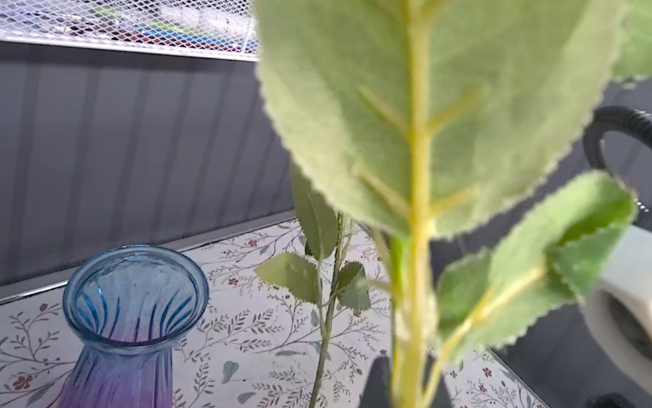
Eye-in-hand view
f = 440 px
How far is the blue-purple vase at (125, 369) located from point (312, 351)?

~0.332 m

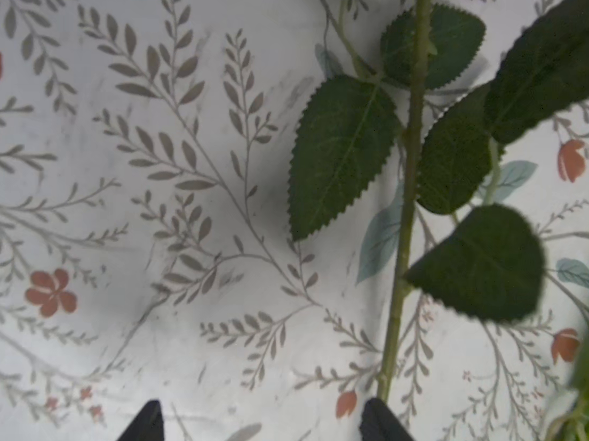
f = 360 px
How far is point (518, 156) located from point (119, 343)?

~0.163 m

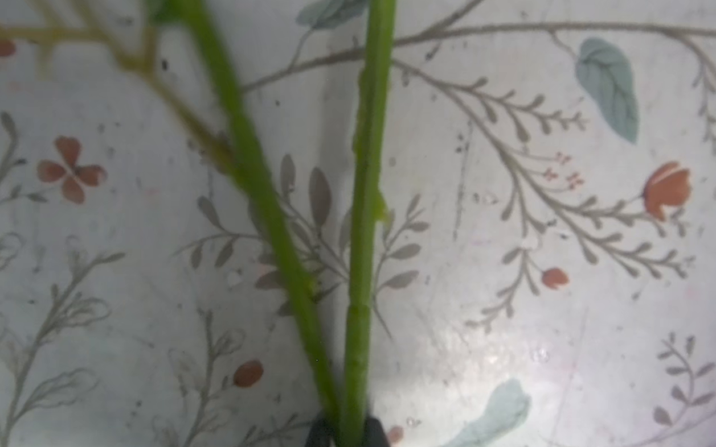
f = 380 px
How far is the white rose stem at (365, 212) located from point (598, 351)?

~0.069 m

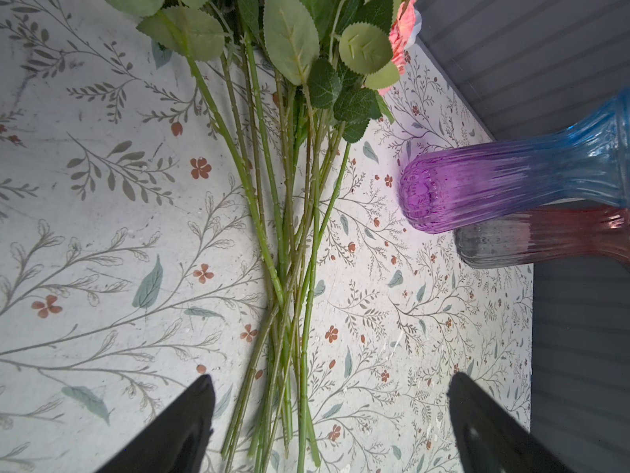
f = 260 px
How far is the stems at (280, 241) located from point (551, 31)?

~0.523 m

